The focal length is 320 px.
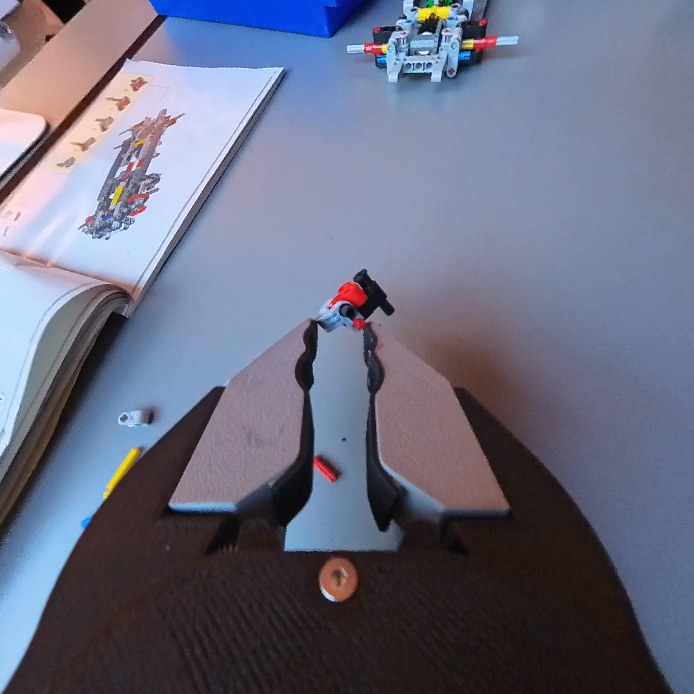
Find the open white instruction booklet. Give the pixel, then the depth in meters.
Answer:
(133, 170), 0.283 meters

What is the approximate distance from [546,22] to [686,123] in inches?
5.92

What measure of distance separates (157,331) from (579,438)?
0.25 meters

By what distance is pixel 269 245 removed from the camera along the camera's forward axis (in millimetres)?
229

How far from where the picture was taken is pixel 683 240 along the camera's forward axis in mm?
182

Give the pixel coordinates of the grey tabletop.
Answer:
[540, 261]

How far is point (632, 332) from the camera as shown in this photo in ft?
0.55

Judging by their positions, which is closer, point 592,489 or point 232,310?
point 592,489

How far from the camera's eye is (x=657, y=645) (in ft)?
0.39

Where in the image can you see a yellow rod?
[122, 471]

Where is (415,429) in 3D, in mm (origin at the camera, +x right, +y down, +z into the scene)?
(17, 21, 81)

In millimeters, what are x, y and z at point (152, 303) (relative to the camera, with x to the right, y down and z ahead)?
(-138, -30, 225)

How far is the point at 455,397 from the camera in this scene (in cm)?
9.1

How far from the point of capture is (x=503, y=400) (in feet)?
0.54

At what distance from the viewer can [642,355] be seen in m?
0.16

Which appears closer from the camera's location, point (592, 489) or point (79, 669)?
point (79, 669)

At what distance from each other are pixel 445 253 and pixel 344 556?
188 millimetres

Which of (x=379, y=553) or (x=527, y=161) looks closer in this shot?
(x=379, y=553)

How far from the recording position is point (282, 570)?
50mm

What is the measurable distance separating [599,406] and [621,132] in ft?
0.62

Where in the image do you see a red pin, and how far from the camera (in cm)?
(326, 468), 15.8 cm

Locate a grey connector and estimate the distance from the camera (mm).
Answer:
(136, 417), 182 mm
